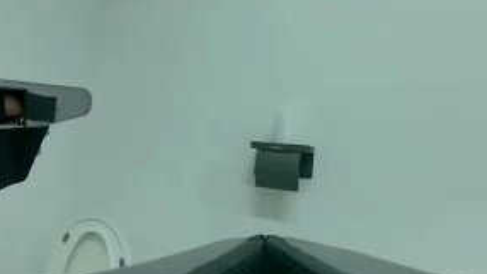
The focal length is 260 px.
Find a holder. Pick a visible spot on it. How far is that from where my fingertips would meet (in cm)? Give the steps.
Where the fingertips would meet: at (253, 238), depth ≈ 10.7 cm
Holder: at (280, 162), depth ≈ 72.5 cm
Ahead = object depth - fingertip depth = 72.5 - 10.7 = 61.8 cm
Right of the fingertips ≈ 3.7 cm
Down from the fingertips ≈ 7.5 cm
Total distance = sqrt(ahead^2 + right^2 + down^2) = sqrt(61.8^2 + 3.7^2 + 7.5^2) = 62.4 cm
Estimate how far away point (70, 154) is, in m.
1.09
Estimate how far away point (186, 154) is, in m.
0.93
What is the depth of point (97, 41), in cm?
122.6
